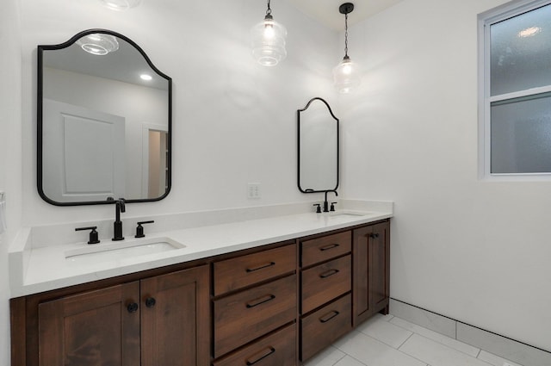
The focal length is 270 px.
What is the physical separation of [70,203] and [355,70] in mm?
2357

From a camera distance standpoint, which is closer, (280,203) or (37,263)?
(37,263)

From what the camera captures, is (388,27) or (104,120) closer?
(104,120)

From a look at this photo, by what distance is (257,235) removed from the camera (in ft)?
4.91

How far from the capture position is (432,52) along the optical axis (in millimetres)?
2186

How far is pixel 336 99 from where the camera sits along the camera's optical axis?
2836mm

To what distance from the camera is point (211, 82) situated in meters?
1.87

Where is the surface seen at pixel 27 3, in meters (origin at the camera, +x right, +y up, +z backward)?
(-1.17, 0.85, -1.25)

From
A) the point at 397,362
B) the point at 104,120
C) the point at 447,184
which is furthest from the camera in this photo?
the point at 447,184

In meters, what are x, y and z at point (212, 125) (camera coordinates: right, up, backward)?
(-0.45, 0.41, -1.88)

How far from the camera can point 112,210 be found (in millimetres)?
1473

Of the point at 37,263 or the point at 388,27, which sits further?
the point at 388,27

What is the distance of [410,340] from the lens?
2006mm

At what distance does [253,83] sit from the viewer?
212cm

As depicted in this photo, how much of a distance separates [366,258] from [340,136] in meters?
1.30

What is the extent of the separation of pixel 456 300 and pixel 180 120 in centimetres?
242

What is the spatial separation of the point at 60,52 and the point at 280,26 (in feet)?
4.17

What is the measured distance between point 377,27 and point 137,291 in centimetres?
285

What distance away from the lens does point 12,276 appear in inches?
31.8

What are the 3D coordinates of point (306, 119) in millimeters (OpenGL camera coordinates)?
(289, 603, -2525)

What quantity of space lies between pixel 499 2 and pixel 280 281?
2.41 m

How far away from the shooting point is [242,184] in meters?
2.05

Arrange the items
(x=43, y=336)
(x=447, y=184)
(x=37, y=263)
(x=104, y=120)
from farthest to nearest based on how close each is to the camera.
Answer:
1. (x=447, y=184)
2. (x=104, y=120)
3. (x=37, y=263)
4. (x=43, y=336)
